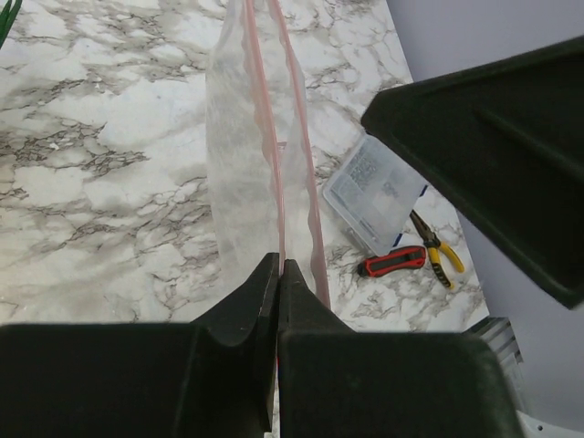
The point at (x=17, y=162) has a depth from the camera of 342 millimetres.
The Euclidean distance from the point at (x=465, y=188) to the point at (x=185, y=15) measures 506 millimetres.
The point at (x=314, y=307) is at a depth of 91 millimetres.
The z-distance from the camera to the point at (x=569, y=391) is 641 millimetres.
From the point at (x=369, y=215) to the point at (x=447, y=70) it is 387 millimetres.
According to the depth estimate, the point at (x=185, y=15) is 479 millimetres from the camera.
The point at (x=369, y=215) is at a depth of 530 millimetres.
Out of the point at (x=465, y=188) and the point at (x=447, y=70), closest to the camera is the point at (x=465, y=188).
